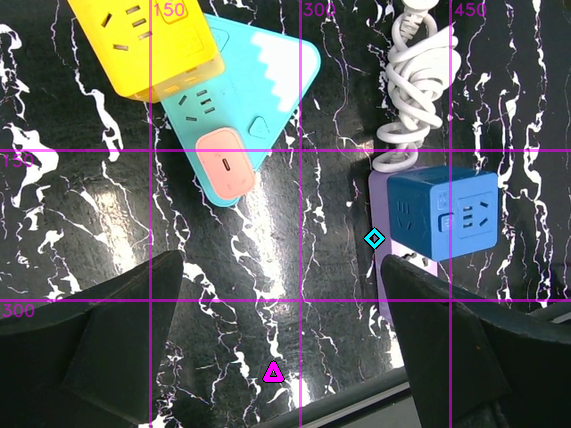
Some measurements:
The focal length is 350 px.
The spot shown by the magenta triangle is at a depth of 34 cm.
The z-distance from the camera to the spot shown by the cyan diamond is 34 cm.
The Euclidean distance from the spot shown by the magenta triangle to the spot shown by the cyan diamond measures 16 cm.
